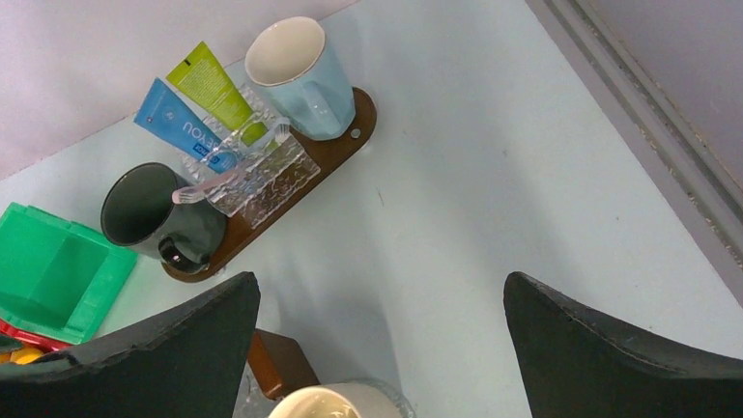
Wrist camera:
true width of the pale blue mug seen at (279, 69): 0.075 m
